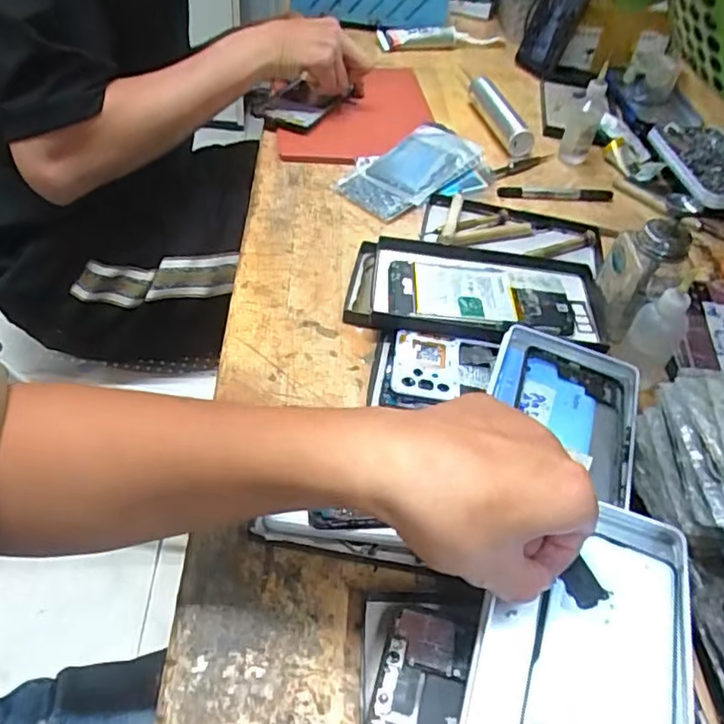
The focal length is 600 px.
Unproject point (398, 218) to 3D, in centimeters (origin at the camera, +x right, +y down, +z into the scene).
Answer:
(3.6, -14.0, 58.2)

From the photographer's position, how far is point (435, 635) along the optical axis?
1.043 feet

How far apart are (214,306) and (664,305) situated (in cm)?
48.9

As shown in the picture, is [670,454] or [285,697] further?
[670,454]

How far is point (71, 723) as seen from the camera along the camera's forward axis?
391mm

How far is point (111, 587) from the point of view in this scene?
3.385 feet

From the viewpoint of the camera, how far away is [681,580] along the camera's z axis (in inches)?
12.95

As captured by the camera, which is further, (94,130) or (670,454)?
(94,130)

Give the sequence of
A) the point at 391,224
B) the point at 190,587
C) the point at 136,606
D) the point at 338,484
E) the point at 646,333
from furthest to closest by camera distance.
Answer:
the point at 136,606, the point at 391,224, the point at 646,333, the point at 190,587, the point at 338,484

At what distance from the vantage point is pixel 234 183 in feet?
2.270

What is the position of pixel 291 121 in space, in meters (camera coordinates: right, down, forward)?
(-0.079, -0.266, 0.660)

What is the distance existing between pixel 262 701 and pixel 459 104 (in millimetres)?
703

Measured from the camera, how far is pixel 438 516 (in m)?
0.241

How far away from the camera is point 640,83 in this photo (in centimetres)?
75.8

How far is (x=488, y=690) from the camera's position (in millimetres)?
281

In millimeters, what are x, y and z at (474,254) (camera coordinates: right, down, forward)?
(99, -94, 521)

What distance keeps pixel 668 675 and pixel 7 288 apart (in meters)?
0.691

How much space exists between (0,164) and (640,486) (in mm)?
607

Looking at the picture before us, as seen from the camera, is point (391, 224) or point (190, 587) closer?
point (190, 587)

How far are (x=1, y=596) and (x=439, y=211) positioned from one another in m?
0.945

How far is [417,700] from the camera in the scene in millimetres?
294

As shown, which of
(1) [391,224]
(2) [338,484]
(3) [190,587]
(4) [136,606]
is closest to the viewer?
(2) [338,484]

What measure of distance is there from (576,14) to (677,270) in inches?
17.45
